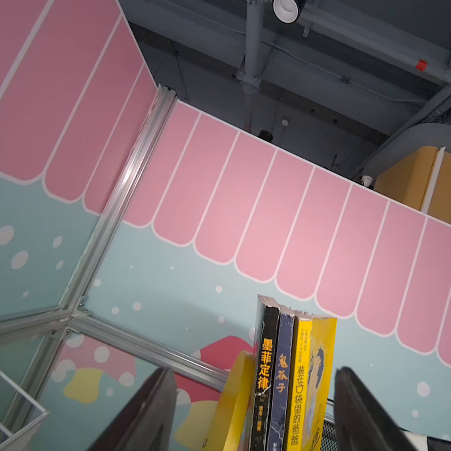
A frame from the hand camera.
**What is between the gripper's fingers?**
A few upright books

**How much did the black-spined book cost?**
Can't tell from the photo

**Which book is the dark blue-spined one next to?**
The dark blue-spined book is next to the black-spined book.

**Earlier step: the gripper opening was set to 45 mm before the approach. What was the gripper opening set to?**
The gripper opening was set to 45 mm.

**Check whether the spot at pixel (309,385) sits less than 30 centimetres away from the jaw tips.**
yes

